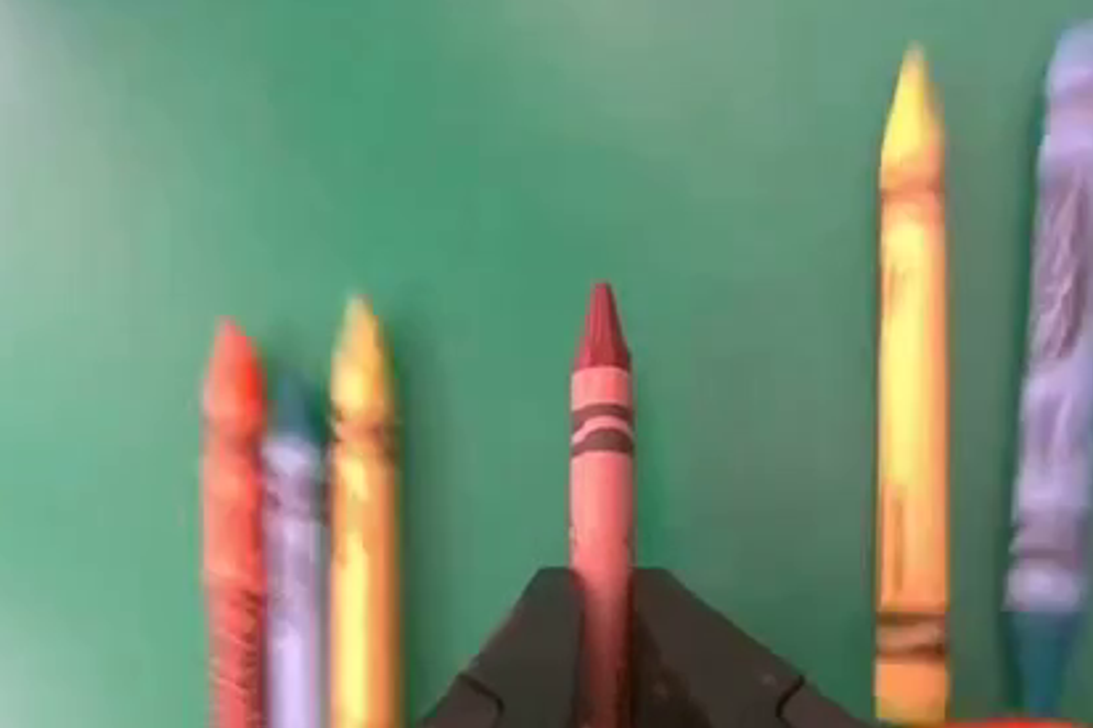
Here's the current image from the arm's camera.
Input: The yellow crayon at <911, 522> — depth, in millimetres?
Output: Around 109mm
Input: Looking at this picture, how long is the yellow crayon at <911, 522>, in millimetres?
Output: Around 96mm
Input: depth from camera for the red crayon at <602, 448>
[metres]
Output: Around 0.108m
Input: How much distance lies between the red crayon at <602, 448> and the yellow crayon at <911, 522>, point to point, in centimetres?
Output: Around 4.1cm
